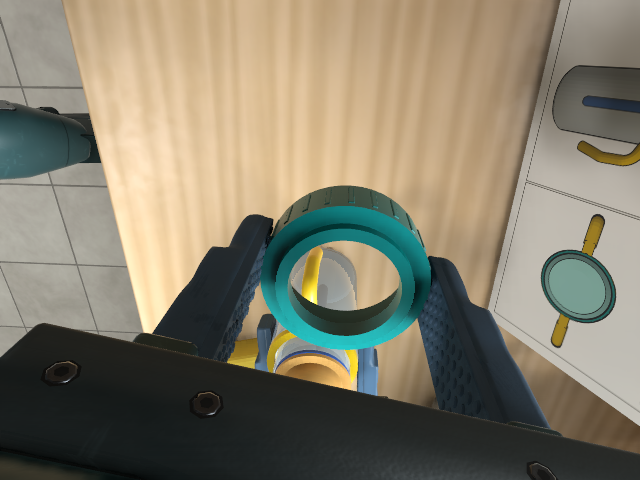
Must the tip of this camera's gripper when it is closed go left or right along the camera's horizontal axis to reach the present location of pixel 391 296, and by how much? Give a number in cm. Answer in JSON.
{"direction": "right", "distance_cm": 1.9}

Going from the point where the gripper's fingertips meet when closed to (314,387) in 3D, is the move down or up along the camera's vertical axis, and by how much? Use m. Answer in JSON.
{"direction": "down", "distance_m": 0.016}

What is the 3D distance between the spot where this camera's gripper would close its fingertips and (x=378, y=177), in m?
0.18

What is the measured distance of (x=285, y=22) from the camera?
27.2 centimetres

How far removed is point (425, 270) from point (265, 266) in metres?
0.05

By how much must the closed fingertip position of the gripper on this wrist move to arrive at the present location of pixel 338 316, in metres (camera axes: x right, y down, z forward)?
(-0.002, 0.024, 0.010)

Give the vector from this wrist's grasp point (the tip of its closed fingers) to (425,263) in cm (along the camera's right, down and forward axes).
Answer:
(2.5, 0.1, -2.1)

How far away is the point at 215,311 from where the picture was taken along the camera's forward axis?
9.3 centimetres

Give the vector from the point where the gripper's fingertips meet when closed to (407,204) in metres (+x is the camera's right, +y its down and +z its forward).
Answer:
(0.062, -0.036, 0.172)

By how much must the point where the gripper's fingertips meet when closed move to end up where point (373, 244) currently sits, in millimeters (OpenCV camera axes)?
(7, -6, -27)

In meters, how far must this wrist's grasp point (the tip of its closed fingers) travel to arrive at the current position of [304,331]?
0.03

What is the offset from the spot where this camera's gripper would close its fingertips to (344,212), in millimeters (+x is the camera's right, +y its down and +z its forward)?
(-2, -16, -27)

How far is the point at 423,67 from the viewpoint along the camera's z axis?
0.28 m

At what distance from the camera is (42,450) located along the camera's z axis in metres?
0.05

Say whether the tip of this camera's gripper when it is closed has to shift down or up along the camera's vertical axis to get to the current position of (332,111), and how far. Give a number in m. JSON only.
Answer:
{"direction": "up", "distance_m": 0.103}

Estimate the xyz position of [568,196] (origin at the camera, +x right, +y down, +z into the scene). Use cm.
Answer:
(17.0, -3.0, 27.0)

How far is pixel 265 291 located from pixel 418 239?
56 millimetres

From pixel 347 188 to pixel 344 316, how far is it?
0.06 m

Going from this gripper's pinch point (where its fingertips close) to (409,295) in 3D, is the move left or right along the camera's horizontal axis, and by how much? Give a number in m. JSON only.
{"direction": "right", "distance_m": 0.020}

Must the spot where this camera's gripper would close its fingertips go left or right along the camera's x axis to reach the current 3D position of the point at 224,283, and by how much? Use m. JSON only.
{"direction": "left", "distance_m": 0.035}
